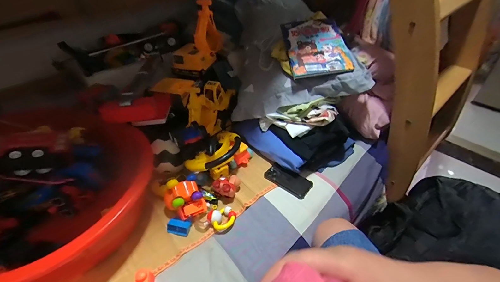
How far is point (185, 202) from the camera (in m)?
0.645
